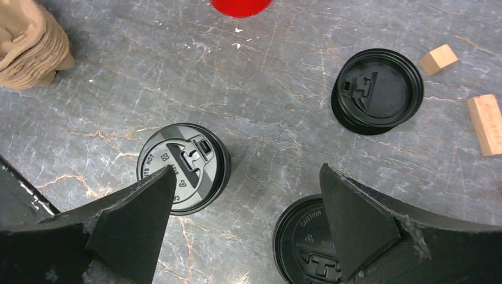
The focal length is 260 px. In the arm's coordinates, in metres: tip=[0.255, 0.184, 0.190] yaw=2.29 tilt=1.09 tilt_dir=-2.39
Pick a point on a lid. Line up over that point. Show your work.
Lid: pixel (183, 146)
Going straight down, the gripper lands at: (257, 184)
Error right in the image ≈ -0.064 m
Error up in the image ≈ 0.031 m
Image right, in the arm's axes = (cos(yaw), sin(yaw)) = (cos(2.29), sin(2.29)) = (-0.659, 0.752)
Image up, in the arm's axes = (-sin(yaw), cos(yaw)) = (-0.752, -0.659)
Move = error right · image right + error up · image up = -0.064 · (-0.659, 0.752) + 0.031 · (-0.752, -0.659) = (0.019, -0.069) m
Goal = tip + move = (0.255, 0.184) + (0.019, -0.069) = (0.274, 0.115) m
Length of the move = √(0.019² + (-0.069)²) = 0.072 m
Already lined up (within 0.02 m)? 0.072 ≥ 0.02, so no
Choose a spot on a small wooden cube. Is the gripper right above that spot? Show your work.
Small wooden cube: pixel (441, 57)
Going straight down, the gripper lands at: (257, 184)
Error right in the image ≈ 0.233 m
Error up in the image ≈ 0.155 m
Image right, in the arm's axes = (cos(yaw), sin(yaw)) = (cos(2.29), sin(2.29)) = (-0.659, 0.752)
Image up, in the arm's axes = (-sin(yaw), cos(yaw)) = (-0.752, -0.659)
Move = error right · image right + error up · image up = 0.233 · (-0.659, 0.752) + 0.155 · (-0.752, -0.659) = (-0.270, 0.073) m
Goal = tip + move = (0.255, 0.184) + (-0.270, 0.073) = (-0.015, 0.257) m
Length of the move = √((-0.270)² + 0.073²) = 0.280 m
Lined up (within 0.02 m)? 0.280 ≥ 0.02, so no
